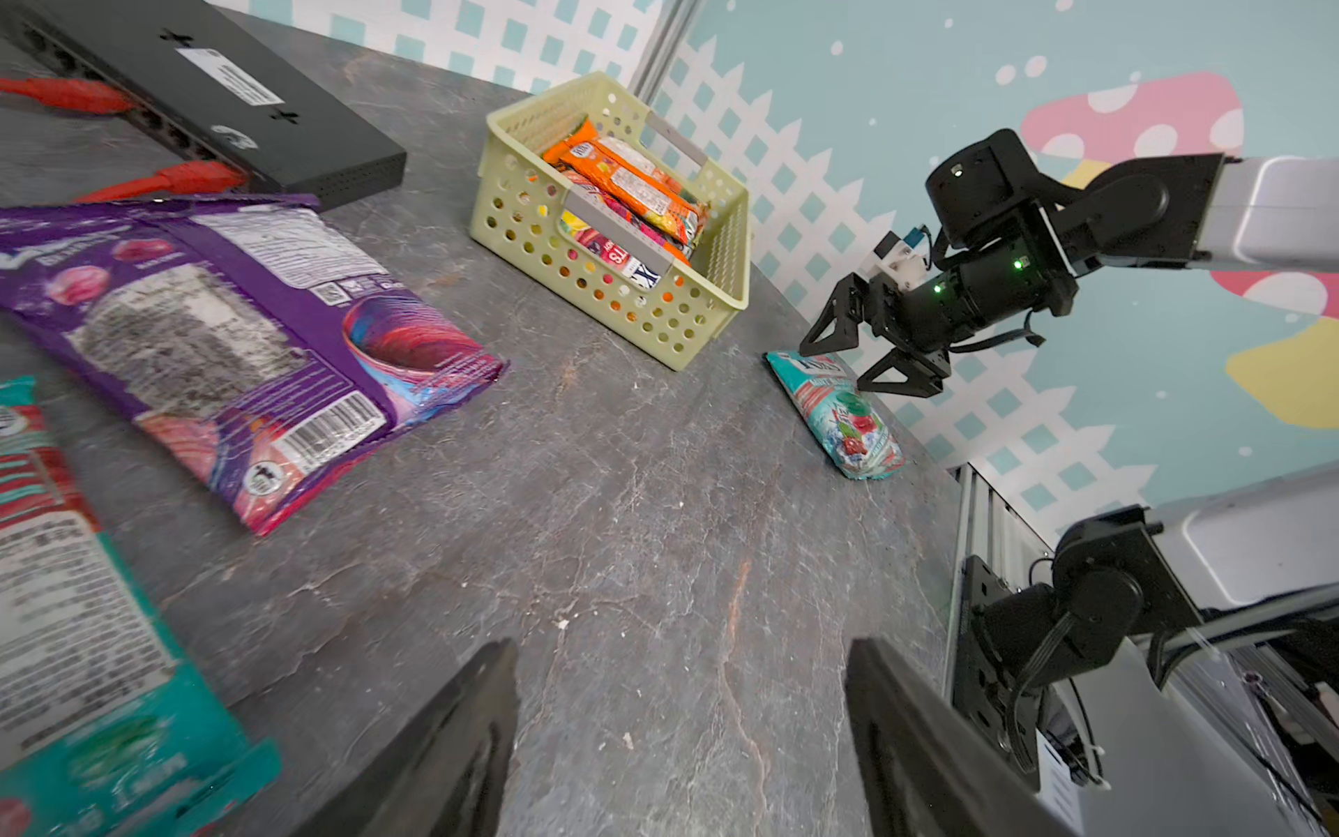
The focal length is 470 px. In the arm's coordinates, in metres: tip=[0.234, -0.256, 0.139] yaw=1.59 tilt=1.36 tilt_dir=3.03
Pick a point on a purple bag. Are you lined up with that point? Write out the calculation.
Purple bag: pixel (217, 342)
Going straight down, the gripper lands at: (491, 803)
Gap right in the picture ≈ -0.155 m
Gap up in the picture ≈ 0.117 m
Picture right, in the arm's axes = (cos(yaw), sin(yaw)) = (cos(1.59), sin(1.59)) = (-0.019, 1.000)
Picture up, in the arm's axes = (-sin(yaw), cos(yaw)) = (-1.000, -0.019)
Move = gap right × picture right + gap up × picture up = -0.155 × (-0.019, 1.000) + 0.117 × (-1.000, -0.019) = (-0.114, -0.157) m
Goal = tip + move = (0.234, -0.256) + (-0.114, -0.157) = (0.120, -0.413) m
Length of the move = √((-0.114)² + (-0.157)²) = 0.194 m
Lined up (within 0.02 m)? 0.194 ≥ 0.02, so no
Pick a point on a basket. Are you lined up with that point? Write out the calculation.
Basket: pixel (579, 290)
Going straight down, the gripper lands at: (491, 803)
Gap right in the picture ≈ -0.026 m (measured parallel to the ground, though from here the point appears right of the landing spot)
Gap up in the picture ≈ 0.288 m
Picture right, in the arm's axes = (cos(yaw), sin(yaw)) = (cos(1.59), sin(1.59)) = (-0.019, 1.000)
Picture up, in the arm's axes = (-sin(yaw), cos(yaw)) = (-1.000, -0.019)
Move = gap right × picture right + gap up × picture up = -0.026 × (-0.019, 1.000) + 0.288 × (-1.000, -0.019) = (-0.288, -0.031) m
Goal = tip + move = (0.234, -0.256) + (-0.288, -0.031) = (-0.054, -0.287) m
Length of the move = √((-0.288)² + (-0.031)²) = 0.290 m
Lined up (within 0.02 m)? 0.290 ≥ 0.02, so no
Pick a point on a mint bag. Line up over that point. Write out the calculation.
Mint bag: pixel (844, 424)
Going straight down, the gripper lands at: (491, 803)
Gap right in the picture ≈ 0.248 m
Gap up in the picture ≈ 0.293 m
Picture right, in the arm's axes = (cos(yaw), sin(yaw)) = (cos(1.59), sin(1.59)) = (-0.019, 1.000)
Picture up, in the arm's axes = (-sin(yaw), cos(yaw)) = (-1.000, -0.019)
Move = gap right × picture right + gap up × picture up = 0.248 × (-0.019, 1.000) + 0.293 × (-1.000, -0.019) = (-0.298, 0.242) m
Goal = tip + move = (0.234, -0.256) + (-0.298, 0.242) = (-0.064, -0.014) m
Length of the move = √((-0.298)² + 0.242²) = 0.384 m
Lined up to begin with (within 0.02 m)? 0.384 ≥ 0.02, so no
